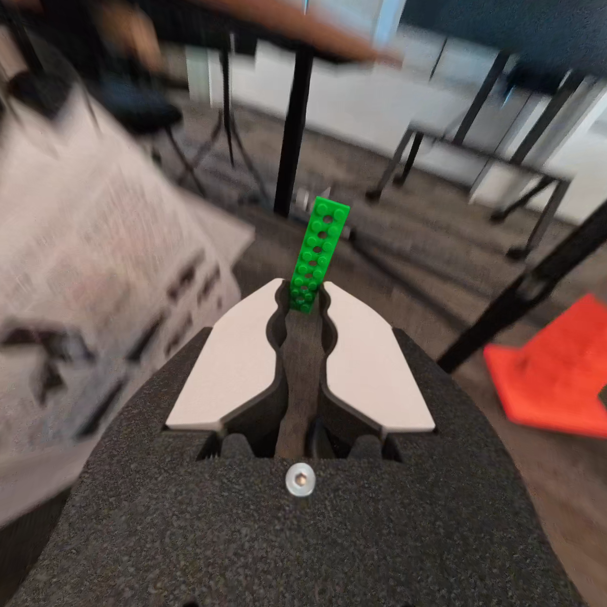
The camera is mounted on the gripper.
> As seen in the photo, which lies farther from the camera: the plate at pixel (318, 253) or pixel (287, 364)?
Options: the plate at pixel (318, 253) | pixel (287, 364)
pixel (287, 364)
> How far away does pixel (341, 308) sit from the point where this was shot?
Options: 4 inches | 3 inches | 6 inches
4 inches
> As seen in the photo, which lies farther from the camera: pixel (251, 412) or pixel (600, 253)?
Options: pixel (251, 412) | pixel (600, 253)
pixel (600, 253)
> Figure out whether pixel (61, 241) or pixel (216, 421) is nearer the camera.
Options: pixel (216, 421) | pixel (61, 241)
pixel (216, 421)
> Measure the straight-line distance from pixel (61, 241) to the plate at pixel (318, 253).
Options: 4 inches | 2 inches | 8 inches | 16 inches
8 inches
> For the log: distance between pixel (287, 364) and pixel (341, 308)?
Options: 31 inches | 64 inches
31 inches
> Determine the distance from pixel (600, 253) to pixel (216, 421).
Options: 134 inches | 50 inches | 82 inches
134 inches
